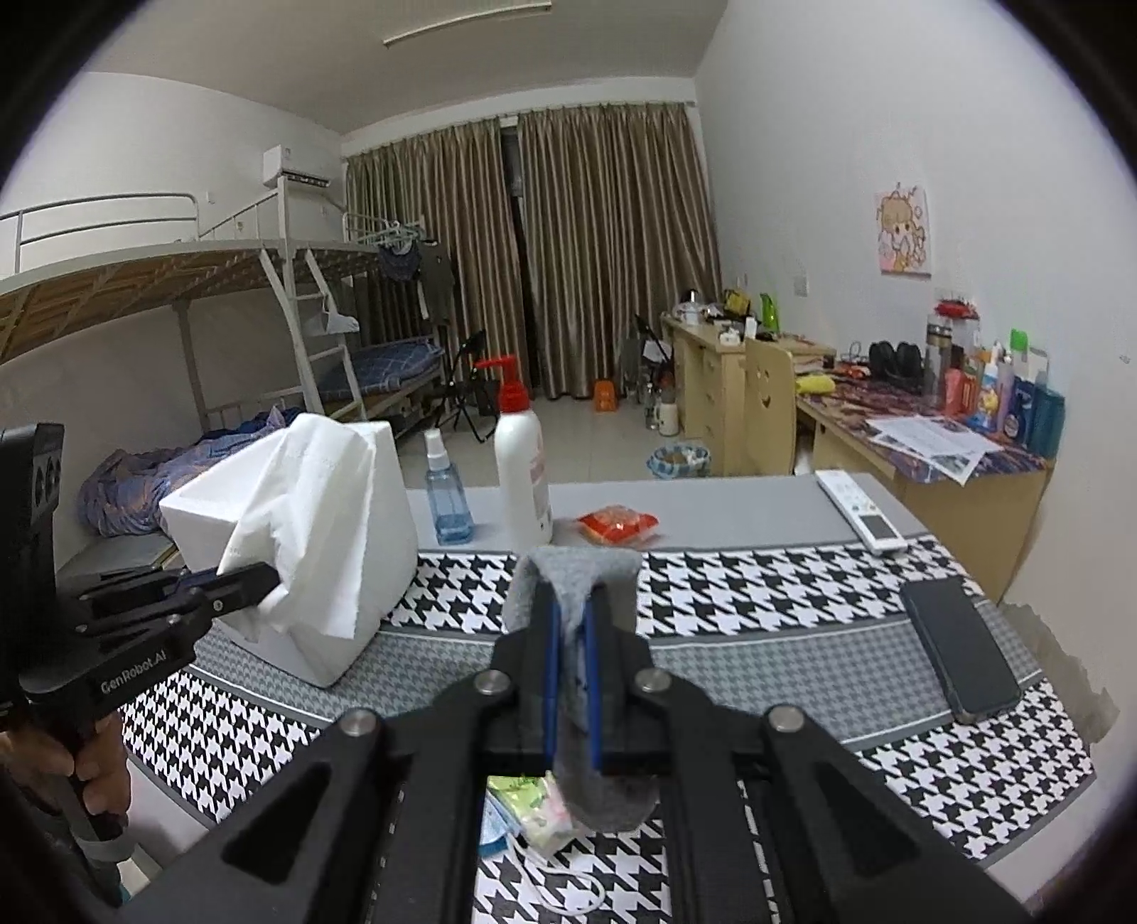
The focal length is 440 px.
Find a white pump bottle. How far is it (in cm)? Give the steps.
Location: (522, 463)
Endpoints: (496, 457), (543, 449)
Apparent size = √((543 - 496)² + (457 - 449)²) = 48 px
Real size ≈ 4.4 cm
Depth = focal length × real size / apparent size = 440 × 4.4 / 48 = 40.3 cm
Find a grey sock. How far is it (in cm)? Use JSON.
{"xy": [574, 568], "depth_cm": 12.4}
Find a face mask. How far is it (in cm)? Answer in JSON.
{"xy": [499, 825], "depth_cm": 17.6}
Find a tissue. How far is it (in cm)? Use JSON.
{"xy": [313, 512], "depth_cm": 18.1}
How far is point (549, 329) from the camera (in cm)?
365.5
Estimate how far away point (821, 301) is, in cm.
166.6
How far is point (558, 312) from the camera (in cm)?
359.0
